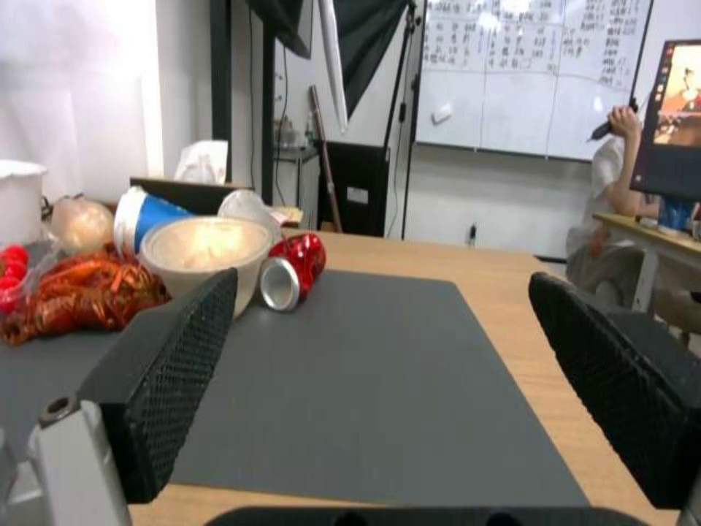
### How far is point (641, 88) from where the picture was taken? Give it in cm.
~240.8 centimetres

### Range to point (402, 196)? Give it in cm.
~284.3 centimetres

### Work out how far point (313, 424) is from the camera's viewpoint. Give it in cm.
~28.5 centimetres

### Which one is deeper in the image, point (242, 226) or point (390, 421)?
Point (242, 226)

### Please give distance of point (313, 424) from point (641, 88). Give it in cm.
~308.4 centimetres

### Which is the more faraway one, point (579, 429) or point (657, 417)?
Point (579, 429)

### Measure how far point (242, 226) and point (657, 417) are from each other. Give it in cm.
~51.1 centimetres

